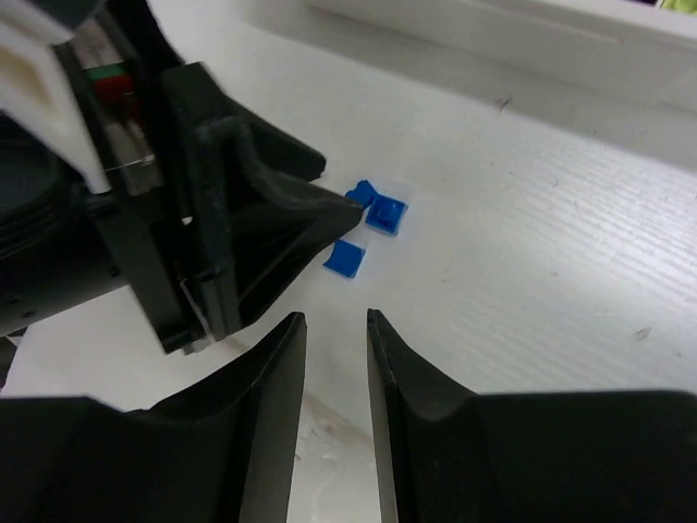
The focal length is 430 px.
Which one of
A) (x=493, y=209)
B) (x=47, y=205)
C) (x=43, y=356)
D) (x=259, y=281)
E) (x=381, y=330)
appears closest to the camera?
(x=47, y=205)

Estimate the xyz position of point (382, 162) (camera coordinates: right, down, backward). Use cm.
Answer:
(1.6, -5.1, -21.8)

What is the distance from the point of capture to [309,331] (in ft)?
0.74

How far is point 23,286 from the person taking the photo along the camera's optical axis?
0.339 feet

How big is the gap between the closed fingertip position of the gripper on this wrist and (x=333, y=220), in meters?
0.05

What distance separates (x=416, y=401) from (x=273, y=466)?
0.04 m

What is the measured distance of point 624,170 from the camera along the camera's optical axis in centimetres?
18.5

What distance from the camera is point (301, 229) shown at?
0.550ft

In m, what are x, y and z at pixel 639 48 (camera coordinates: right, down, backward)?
(0.095, -0.071, -0.140)

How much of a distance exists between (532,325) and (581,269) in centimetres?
3.2

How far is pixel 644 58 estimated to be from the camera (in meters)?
0.14

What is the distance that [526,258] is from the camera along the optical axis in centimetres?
19.5

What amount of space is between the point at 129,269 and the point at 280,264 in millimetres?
80

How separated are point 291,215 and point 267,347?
0.200 feet

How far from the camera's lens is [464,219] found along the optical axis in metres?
0.20

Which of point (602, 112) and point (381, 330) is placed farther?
point (602, 112)

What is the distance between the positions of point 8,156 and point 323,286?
0.15m

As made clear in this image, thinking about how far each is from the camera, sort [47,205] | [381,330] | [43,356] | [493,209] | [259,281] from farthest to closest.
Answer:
[43,356] > [493,209] > [259,281] > [381,330] > [47,205]

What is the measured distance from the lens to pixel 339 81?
22.7 cm

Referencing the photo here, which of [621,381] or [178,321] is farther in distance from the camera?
[621,381]

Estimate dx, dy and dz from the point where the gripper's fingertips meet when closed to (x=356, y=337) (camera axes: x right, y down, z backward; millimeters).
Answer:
(8, 17, -68)

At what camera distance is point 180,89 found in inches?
3.52

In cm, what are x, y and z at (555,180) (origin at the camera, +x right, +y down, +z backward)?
(9.3, -3.8, -19.3)

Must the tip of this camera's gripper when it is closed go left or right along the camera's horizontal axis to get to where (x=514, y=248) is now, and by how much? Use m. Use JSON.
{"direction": "right", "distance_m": 0.080}

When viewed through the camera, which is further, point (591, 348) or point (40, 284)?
point (591, 348)

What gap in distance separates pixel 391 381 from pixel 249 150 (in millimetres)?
60

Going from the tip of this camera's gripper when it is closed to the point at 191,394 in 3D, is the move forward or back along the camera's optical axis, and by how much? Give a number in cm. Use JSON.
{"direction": "back", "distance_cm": 7.0}
